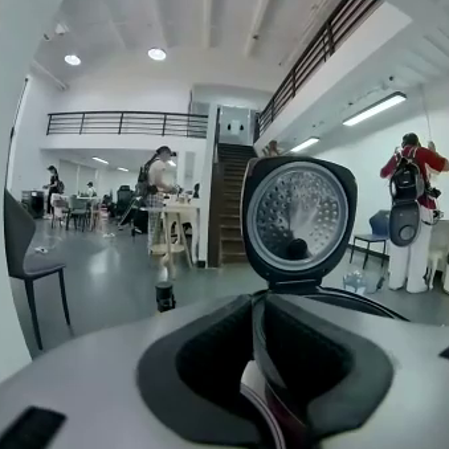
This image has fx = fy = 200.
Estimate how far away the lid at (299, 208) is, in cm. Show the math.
Real size: about 26.6 cm
Opposite edges: (299, 158), (299, 281)
Size in the image = 281 - 158 = 123 px
Distance from the camera = focal length * real size / size in the image = 200 * 26.6 / 123 = 43.3 cm
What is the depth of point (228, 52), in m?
5.606
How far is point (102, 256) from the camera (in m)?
2.249
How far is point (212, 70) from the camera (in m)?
5.595
